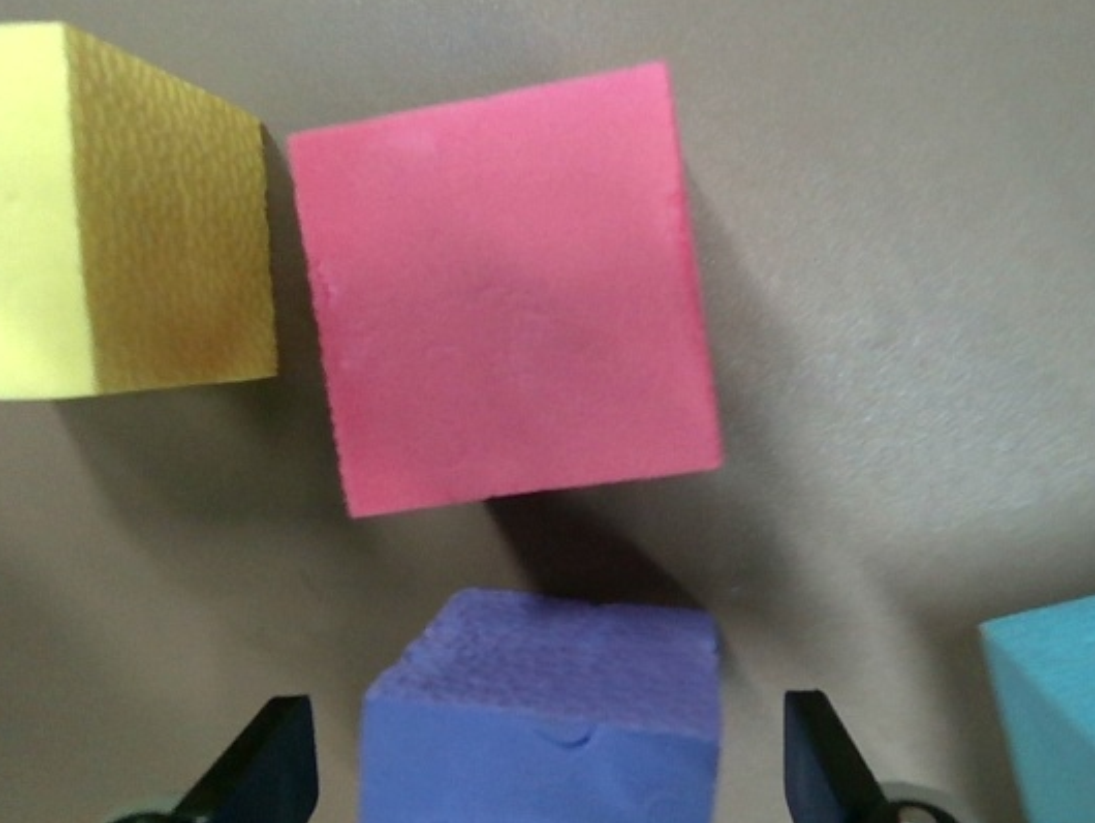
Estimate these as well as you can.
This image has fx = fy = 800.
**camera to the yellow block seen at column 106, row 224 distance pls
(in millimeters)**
The yellow block seen at column 106, row 224 sits about 133 mm away.

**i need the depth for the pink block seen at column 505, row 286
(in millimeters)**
Around 118 mm.

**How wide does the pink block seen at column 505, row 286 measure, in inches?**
Something like 2.3 in.

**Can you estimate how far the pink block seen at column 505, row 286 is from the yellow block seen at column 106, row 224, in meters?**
They're about 0.072 m apart.

